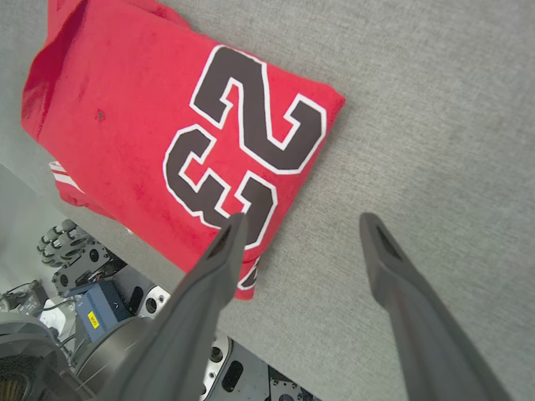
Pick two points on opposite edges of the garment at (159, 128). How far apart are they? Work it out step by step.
Real size ≈ 13.5 cm
Edges: (116, 219), (205, 36)
Size in pixels = √((205 - 116)² + (219 - 36)²) = 203 px
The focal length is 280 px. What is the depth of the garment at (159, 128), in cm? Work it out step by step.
Distance = focal length · real size / size in pixels = 280 · 13.5 / 203 = 18.6 cm
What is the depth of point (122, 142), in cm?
19.0
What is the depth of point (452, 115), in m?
0.150
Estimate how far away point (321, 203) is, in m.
0.177
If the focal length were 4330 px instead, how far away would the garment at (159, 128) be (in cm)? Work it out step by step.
Distance = focal length · real size / size in pixels = 4330 · 13.5 / 203 = 288.0 cm
